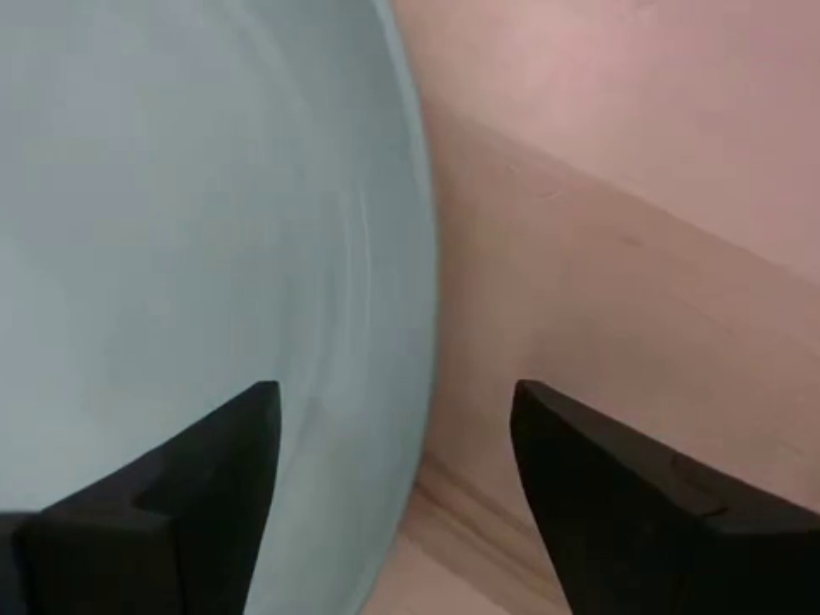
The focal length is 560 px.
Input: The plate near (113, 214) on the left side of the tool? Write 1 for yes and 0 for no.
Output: 1
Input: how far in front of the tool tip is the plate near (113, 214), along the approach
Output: about 5.3 centimeters
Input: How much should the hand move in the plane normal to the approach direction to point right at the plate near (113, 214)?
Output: 7.3 centimeters left, 2.8 centimeters up
